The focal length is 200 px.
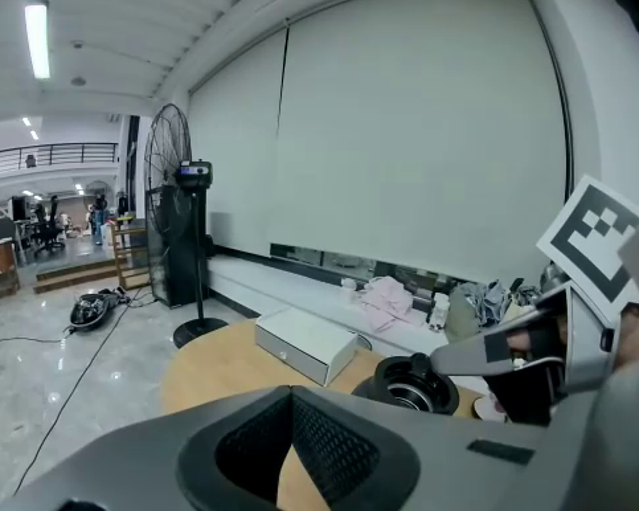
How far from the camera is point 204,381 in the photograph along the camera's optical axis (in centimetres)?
34.2

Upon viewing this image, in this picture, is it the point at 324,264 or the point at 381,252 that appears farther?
the point at 324,264

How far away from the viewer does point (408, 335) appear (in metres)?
0.857

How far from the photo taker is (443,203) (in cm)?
92.1

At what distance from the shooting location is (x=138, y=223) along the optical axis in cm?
188.4

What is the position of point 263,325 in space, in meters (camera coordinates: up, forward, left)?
(-0.179, 0.482, 0.143)

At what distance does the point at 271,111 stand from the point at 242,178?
58.0 centimetres

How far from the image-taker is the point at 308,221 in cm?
132.1

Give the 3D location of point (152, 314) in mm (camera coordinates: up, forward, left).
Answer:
(-454, 1303, 1409)

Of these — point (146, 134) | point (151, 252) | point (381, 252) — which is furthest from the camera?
point (146, 134)

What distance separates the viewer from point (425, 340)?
2.673 ft

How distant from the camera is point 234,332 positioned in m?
0.544

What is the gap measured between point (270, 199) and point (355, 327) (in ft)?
3.562

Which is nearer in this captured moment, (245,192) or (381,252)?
(381,252)

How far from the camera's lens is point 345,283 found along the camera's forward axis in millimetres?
1068

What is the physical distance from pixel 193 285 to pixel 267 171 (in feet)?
3.963

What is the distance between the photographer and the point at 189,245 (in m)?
1.528

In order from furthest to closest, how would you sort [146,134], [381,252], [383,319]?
[146,134] → [381,252] → [383,319]

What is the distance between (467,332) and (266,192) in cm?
150.4

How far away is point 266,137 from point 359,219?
38.62 inches

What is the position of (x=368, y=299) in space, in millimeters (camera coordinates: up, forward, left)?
(-226, 1021, -258)

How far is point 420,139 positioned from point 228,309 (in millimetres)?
1839

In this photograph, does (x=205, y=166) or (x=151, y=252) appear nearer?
(x=205, y=166)
